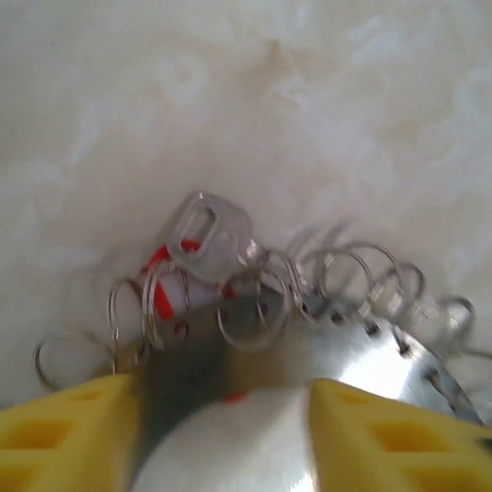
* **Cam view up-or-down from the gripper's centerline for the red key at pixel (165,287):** up
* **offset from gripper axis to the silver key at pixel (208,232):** left 3 millimetres, up 24 millimetres
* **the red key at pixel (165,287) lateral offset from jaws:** left 16 millimetres
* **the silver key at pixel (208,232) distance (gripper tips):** 47 millimetres
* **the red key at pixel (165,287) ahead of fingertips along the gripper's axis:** 31 millimetres
